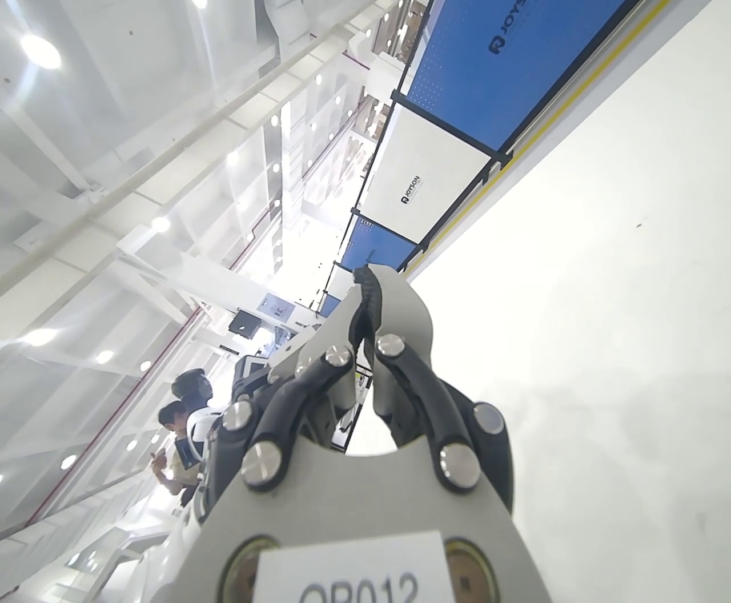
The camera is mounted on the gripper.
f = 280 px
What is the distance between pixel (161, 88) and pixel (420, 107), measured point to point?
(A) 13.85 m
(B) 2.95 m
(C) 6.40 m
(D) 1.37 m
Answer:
C
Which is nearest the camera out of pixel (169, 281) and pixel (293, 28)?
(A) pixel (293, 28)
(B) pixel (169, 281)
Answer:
B
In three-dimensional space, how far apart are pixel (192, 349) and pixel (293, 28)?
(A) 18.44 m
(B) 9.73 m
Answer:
B
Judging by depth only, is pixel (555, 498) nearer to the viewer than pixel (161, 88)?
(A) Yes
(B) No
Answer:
A
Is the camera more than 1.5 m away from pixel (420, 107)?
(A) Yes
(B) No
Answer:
A
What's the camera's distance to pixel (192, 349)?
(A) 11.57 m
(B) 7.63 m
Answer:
B
